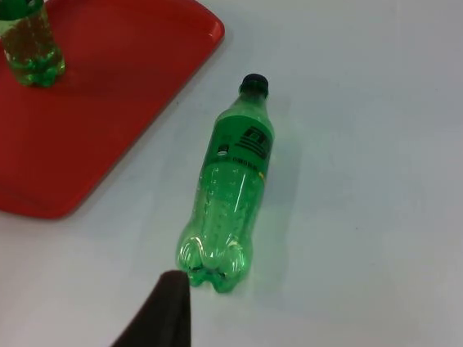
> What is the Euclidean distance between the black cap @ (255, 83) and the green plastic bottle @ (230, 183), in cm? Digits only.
15
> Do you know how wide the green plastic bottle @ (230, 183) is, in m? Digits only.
0.06
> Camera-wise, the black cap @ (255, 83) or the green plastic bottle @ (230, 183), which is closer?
green plastic bottle
